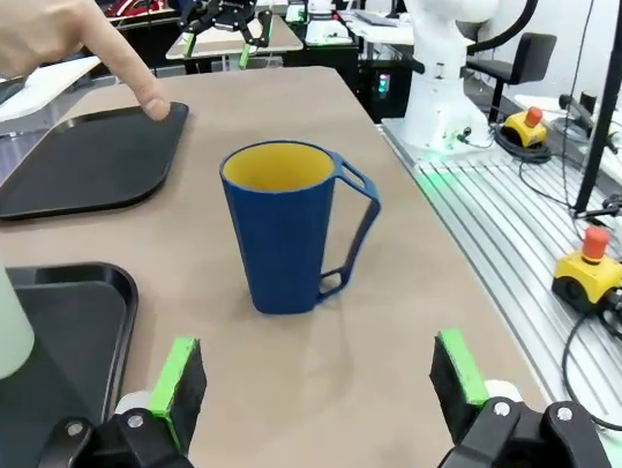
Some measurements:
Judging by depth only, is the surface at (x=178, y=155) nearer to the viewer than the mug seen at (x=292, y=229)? no
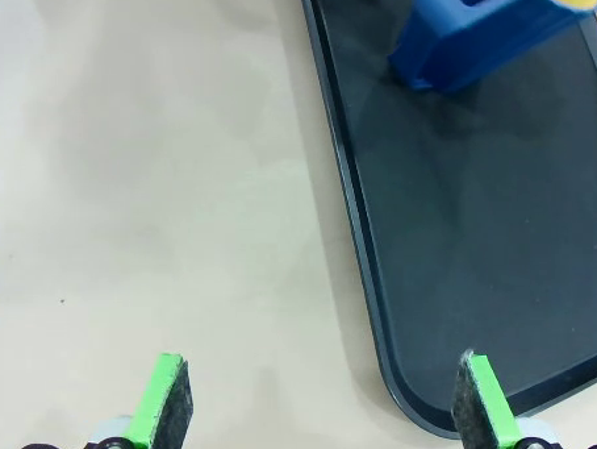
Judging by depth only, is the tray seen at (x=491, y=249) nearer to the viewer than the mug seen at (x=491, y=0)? no
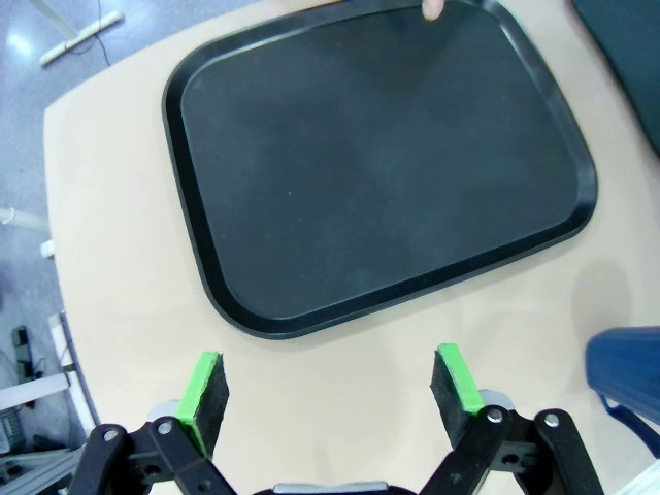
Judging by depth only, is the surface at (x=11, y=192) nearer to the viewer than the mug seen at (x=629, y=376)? no
